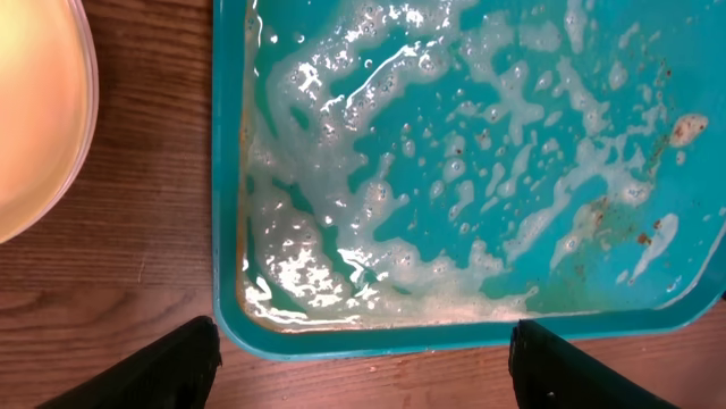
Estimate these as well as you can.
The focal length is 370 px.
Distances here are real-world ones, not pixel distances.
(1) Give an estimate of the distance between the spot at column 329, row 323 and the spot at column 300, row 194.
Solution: ~91 mm
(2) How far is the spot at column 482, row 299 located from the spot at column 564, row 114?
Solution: ~136 mm
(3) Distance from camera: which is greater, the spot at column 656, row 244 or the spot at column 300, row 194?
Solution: the spot at column 656, row 244
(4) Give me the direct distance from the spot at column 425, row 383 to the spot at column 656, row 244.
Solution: ~215 mm
